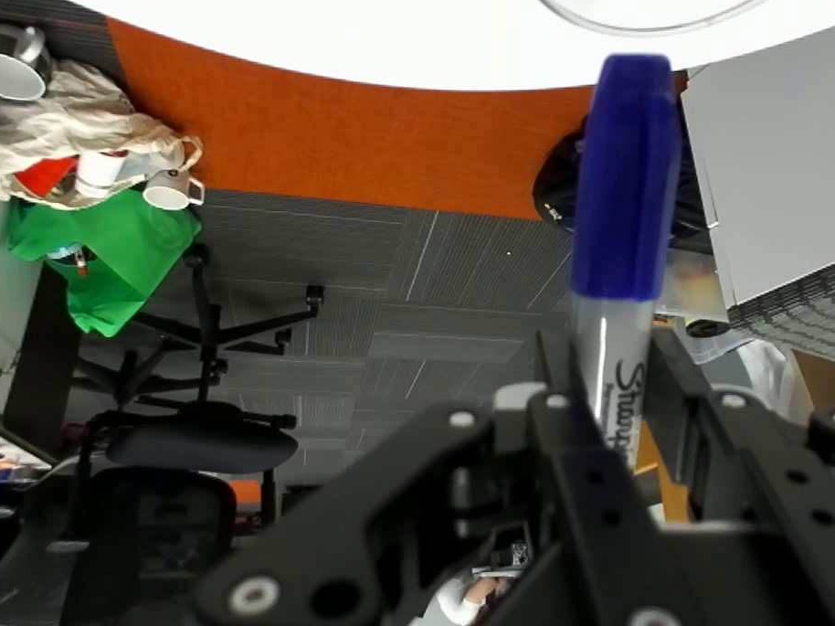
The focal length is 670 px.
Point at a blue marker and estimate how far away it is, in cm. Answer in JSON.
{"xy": [628, 172], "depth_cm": 12.1}
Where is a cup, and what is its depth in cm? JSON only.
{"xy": [170, 185], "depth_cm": 154.6}
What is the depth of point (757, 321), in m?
1.11
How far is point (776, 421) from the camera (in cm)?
12.5
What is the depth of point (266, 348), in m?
2.60
